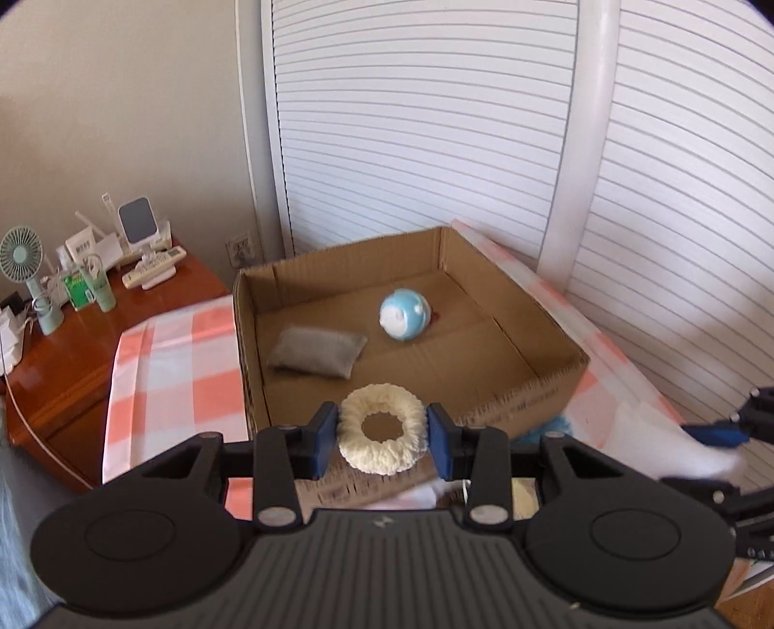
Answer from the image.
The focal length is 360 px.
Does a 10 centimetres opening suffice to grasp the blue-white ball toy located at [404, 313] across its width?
yep

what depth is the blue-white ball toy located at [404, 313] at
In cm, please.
33.2 centimetres

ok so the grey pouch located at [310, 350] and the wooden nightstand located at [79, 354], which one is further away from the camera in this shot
the wooden nightstand

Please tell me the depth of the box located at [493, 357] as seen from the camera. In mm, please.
333 millimetres

